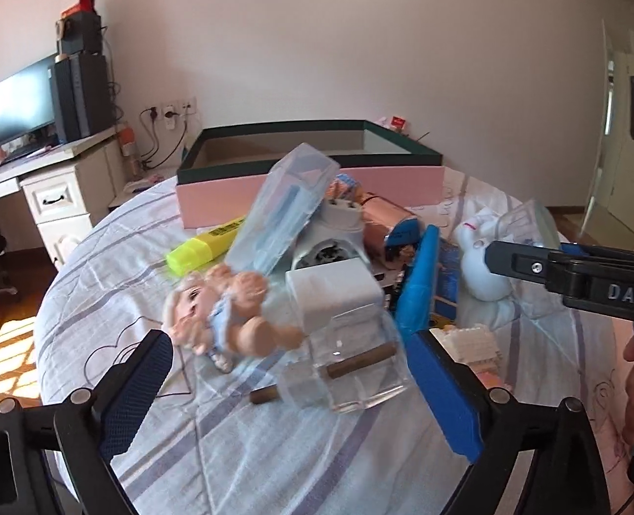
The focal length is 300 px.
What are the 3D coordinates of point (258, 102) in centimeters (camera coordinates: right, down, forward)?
(-26.6, -74.2, 128.7)

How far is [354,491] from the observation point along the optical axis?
9.3 centimetres

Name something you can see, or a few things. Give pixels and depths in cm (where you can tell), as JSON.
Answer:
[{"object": "long blue box", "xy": [419, 288], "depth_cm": 16.8}, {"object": "pig doll", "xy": [221, 312], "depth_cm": 13.7}, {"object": "clear glass bottle", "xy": [353, 361]}]

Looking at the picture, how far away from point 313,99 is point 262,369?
4.758 ft

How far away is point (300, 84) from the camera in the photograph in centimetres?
128.3

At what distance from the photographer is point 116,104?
1095 mm

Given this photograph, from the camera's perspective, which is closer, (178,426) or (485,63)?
(178,426)

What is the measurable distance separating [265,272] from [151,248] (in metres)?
0.119

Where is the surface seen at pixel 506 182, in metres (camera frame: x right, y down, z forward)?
(1.412, -0.531, 1.854)

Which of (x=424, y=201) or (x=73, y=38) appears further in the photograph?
(x=73, y=38)

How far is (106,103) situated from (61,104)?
25.7 cm

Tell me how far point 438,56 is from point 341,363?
5.861 ft

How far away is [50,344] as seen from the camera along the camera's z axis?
5.40 inches

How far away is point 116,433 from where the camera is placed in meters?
0.057

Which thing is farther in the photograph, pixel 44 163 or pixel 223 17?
pixel 223 17

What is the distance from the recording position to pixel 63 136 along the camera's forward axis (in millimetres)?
833

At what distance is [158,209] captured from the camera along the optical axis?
30.4 cm

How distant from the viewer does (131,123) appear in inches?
45.87
